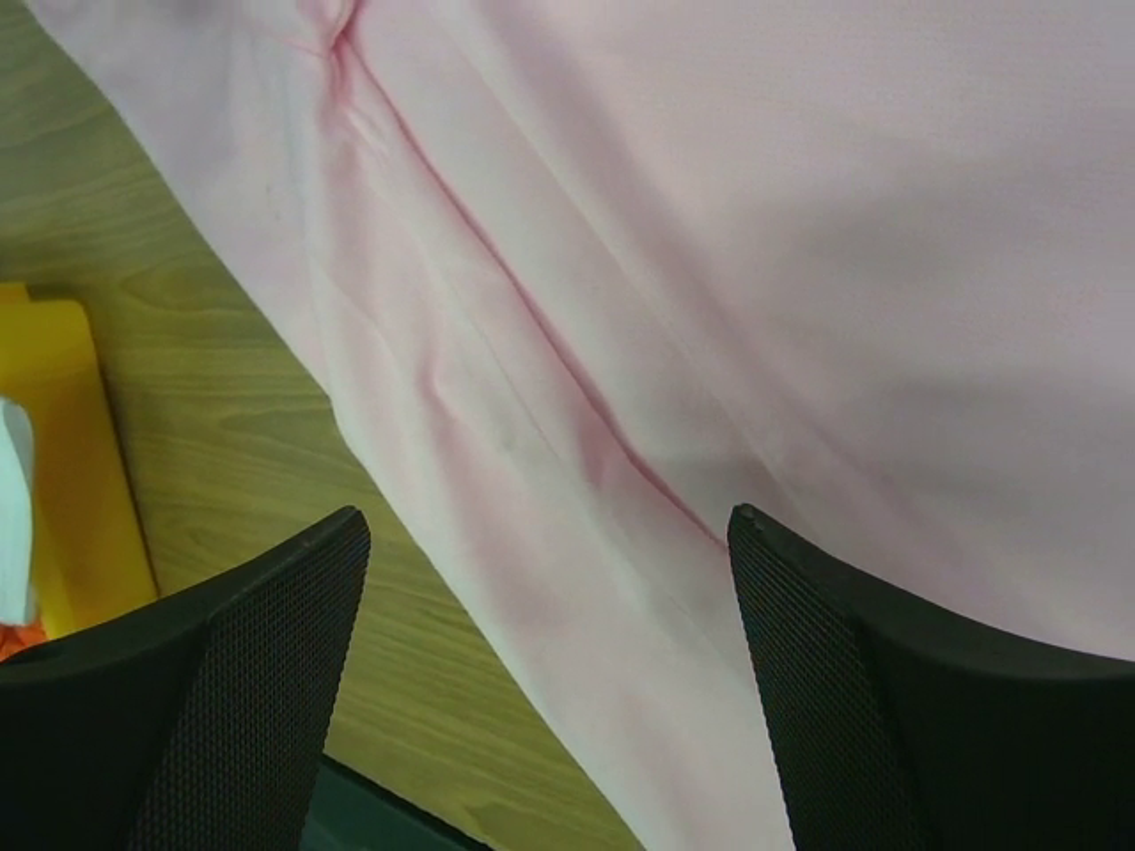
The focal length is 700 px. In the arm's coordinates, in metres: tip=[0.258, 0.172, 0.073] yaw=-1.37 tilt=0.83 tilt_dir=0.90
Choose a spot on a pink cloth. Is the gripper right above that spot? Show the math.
Pink cloth: at (616, 270)
Where the gripper would land: (671, 451)
Gap right in the image ≈ -0.017 m
Gap up in the image ≈ 0.049 m
Image right, in the arm's axes = (cos(yaw), sin(yaw)) = (cos(-1.37), sin(-1.37)) = (0.199, -0.980)
Image up, in the arm's axes = (-sin(yaw), cos(yaw)) = (0.980, 0.199)
Move = gap right × image right + gap up × image up = -0.017 × (0.199, -0.980) + 0.049 × (0.980, 0.199) = (0.045, 0.026) m
Target = tip + move = (0.258, 0.172) + (0.045, 0.026) = (0.303, 0.198) m
Length of the move = √(0.045² + 0.026²) = 0.052 m
Lined up (within 0.02 m)? 0.052 ≥ 0.02, so no
